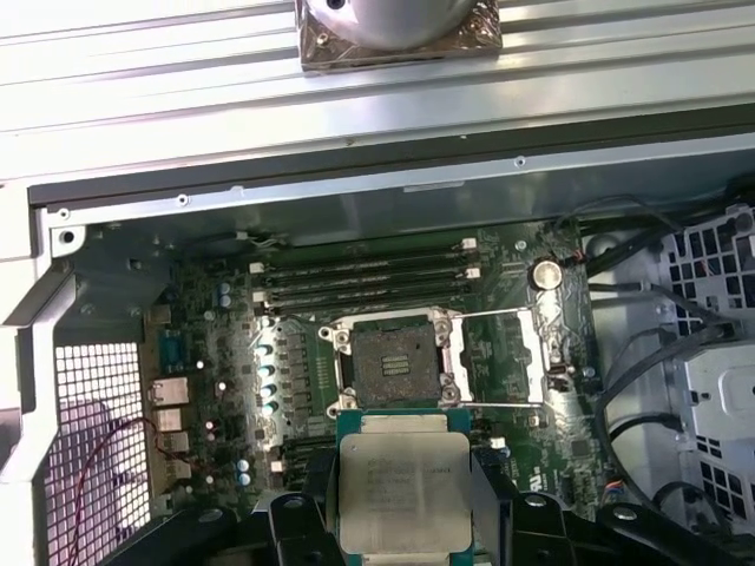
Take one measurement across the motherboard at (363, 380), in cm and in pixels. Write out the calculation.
Real size ≈ 30.3 cm
Endpoints: (148, 392), (596, 368)
Size in pixels = √((596 - 148)² + (392 - 368)²) = 449 px
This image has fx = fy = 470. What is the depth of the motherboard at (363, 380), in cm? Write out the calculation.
Depth = focal length · real size / size in pixels = 470 · 30.3 / 449 = 31.7 cm
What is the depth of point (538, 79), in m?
0.36
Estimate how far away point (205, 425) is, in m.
0.32
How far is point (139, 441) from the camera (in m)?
0.29
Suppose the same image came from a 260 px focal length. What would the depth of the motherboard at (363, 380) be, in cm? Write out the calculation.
Depth = focal length · real size / size in pixels = 260 · 30.3 / 449 = 17.5 cm
